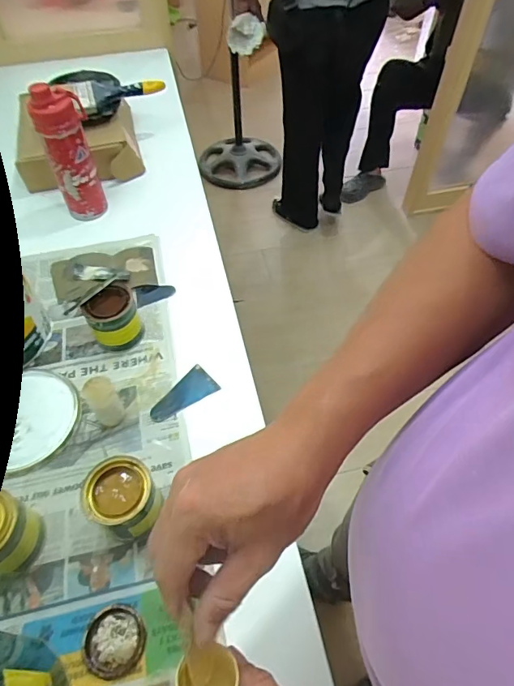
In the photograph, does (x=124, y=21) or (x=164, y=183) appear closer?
(x=164, y=183)

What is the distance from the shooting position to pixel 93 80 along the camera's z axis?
0.89 m

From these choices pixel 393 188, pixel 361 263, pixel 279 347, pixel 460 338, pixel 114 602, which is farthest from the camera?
pixel 393 188

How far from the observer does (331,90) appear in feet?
5.05

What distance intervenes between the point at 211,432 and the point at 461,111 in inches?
71.41

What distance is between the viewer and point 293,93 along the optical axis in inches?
58.36

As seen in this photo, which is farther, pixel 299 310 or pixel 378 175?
pixel 378 175

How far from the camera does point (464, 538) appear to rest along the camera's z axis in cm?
21.1

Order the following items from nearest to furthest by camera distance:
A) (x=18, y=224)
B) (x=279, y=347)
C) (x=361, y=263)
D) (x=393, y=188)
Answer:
(x=18, y=224), (x=279, y=347), (x=361, y=263), (x=393, y=188)

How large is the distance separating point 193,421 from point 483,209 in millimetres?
421

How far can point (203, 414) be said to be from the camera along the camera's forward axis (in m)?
0.60

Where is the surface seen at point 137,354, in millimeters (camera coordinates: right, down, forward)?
(-173, 17, 652)

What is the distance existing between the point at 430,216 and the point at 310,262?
22.73 inches

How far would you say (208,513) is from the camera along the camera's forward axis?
0.26 meters

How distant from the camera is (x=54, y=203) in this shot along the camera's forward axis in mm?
821

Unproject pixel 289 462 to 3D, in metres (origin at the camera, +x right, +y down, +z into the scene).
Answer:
(0.020, 0.075, 0.282)

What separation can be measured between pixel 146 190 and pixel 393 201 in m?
1.38

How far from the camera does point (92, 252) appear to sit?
0.76 m

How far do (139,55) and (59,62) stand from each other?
0.20 meters

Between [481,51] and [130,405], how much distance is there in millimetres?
1702

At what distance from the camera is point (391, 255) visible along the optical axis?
1.82 metres

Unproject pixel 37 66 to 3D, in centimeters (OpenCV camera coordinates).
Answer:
(-51.4, -64.7, 105.6)

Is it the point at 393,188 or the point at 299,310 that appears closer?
the point at 299,310
